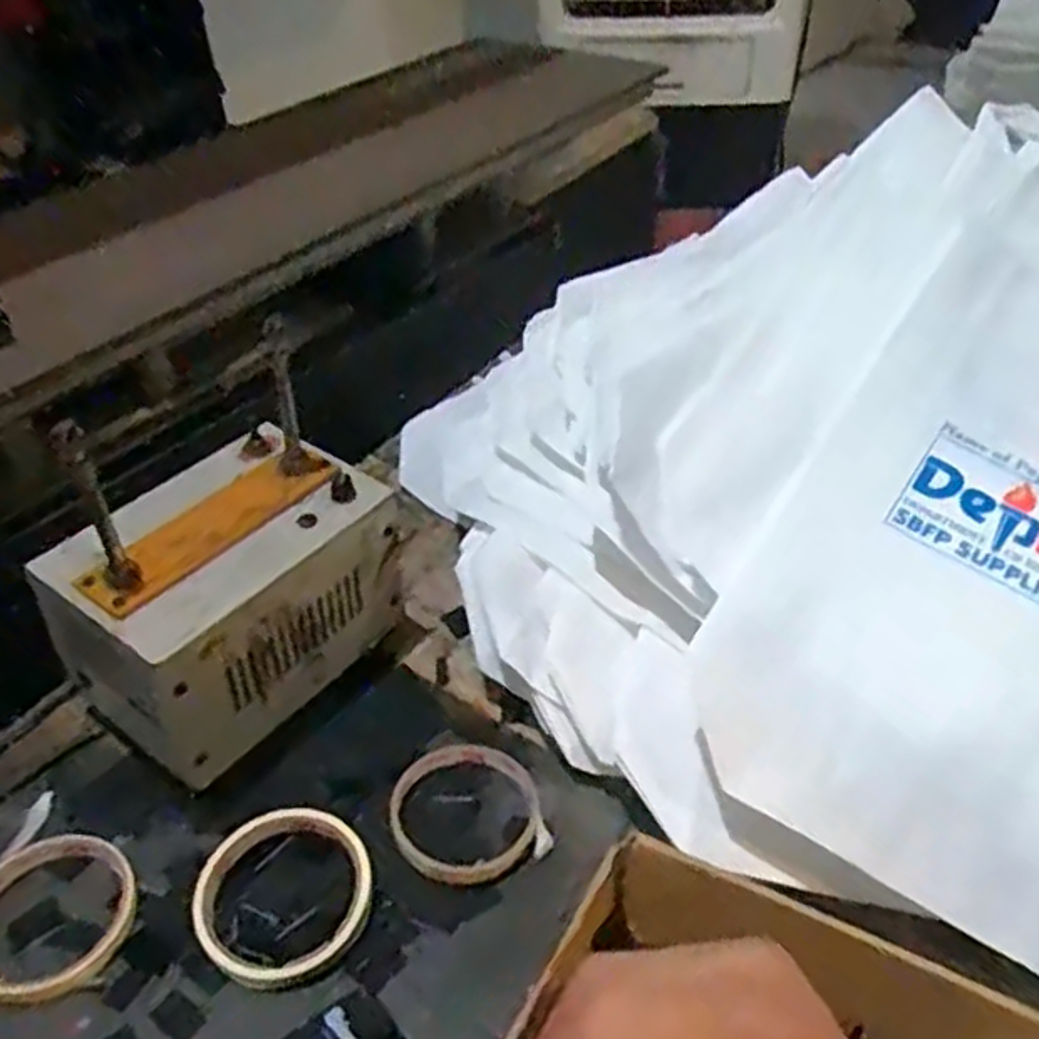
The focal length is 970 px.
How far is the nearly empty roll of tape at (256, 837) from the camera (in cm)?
49.7
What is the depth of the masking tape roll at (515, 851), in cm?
54.2
